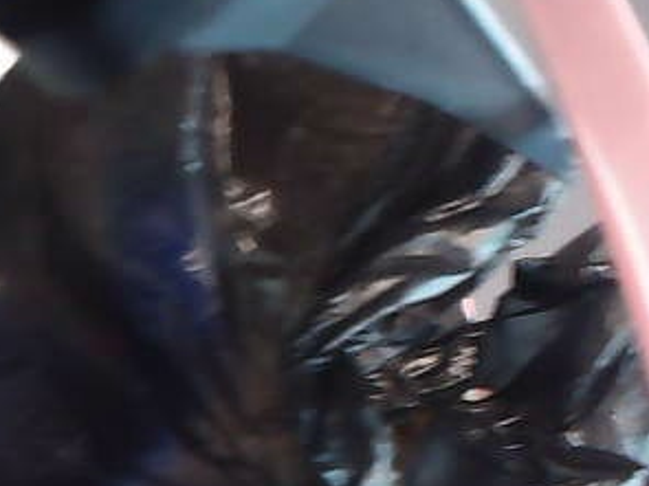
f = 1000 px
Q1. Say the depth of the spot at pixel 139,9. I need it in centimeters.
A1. About 6.6 centimeters.

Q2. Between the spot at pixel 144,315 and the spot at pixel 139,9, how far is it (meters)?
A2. I get 0.093 meters.

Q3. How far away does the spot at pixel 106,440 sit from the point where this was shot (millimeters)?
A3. That's 149 millimeters.

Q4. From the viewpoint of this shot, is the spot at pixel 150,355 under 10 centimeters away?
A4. No.

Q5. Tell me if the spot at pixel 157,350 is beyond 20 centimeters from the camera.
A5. No.

